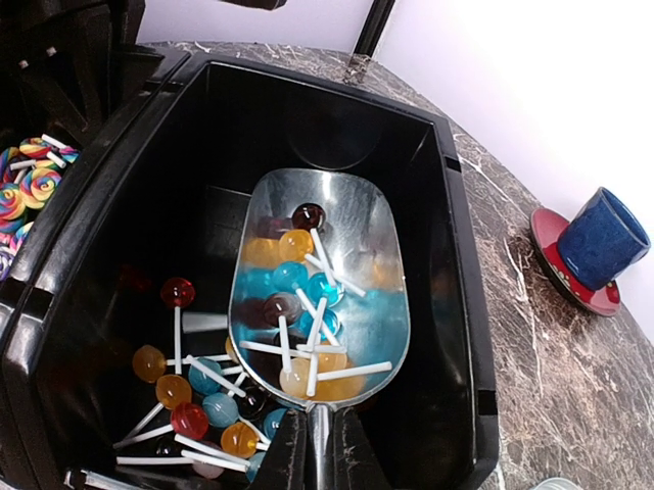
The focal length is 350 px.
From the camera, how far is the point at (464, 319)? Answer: 3.6 inches
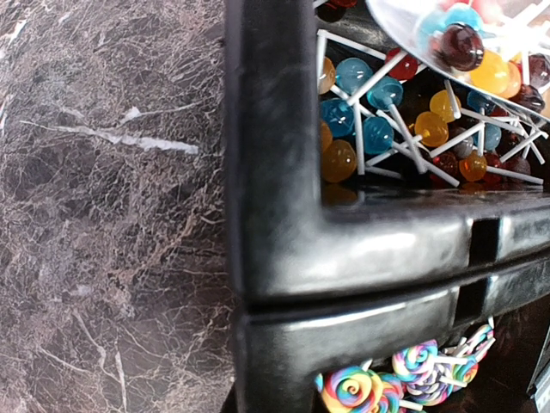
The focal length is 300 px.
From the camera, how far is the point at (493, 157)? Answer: 4.3 inches
